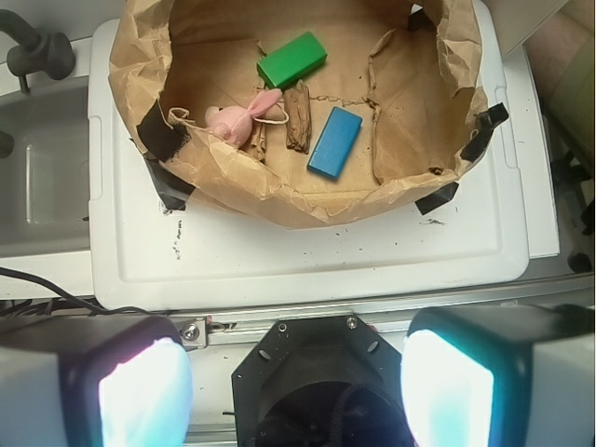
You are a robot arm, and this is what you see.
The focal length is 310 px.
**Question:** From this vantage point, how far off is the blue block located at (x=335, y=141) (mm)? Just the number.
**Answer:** 276

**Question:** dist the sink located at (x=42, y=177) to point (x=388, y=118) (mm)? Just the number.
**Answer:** 376

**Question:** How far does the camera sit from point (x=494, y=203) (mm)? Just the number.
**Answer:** 280

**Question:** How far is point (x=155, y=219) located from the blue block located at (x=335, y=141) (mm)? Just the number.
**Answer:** 181

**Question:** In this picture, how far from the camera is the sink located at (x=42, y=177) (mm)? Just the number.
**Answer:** 328

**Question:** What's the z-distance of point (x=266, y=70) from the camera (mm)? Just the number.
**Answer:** 276

